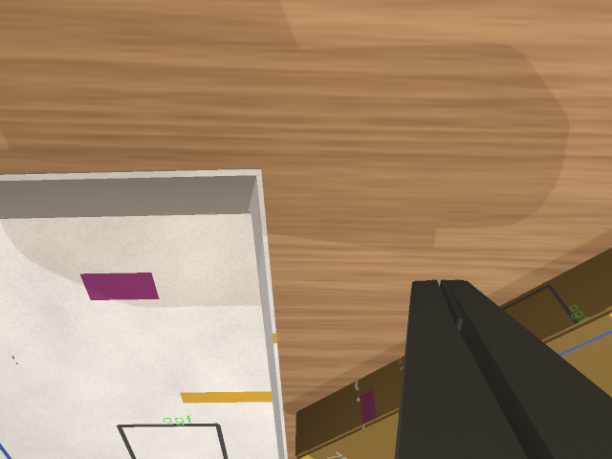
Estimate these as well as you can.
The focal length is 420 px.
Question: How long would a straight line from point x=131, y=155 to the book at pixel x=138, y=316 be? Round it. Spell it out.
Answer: five centimetres

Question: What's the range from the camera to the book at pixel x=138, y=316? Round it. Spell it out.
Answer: twelve centimetres

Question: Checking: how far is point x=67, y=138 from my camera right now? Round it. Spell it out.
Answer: twelve centimetres

